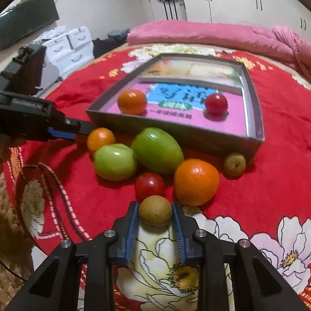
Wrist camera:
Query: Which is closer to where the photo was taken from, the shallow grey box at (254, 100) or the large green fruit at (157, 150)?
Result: the large green fruit
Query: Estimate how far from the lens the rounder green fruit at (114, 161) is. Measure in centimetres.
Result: around 14.0 cm
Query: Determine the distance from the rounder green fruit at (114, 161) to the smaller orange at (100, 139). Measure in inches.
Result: around 1.7 in
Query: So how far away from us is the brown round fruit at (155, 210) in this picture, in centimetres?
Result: around 10.3 cm
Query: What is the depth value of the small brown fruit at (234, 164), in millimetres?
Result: around 124 mm
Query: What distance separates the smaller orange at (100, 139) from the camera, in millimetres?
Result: around 166 mm
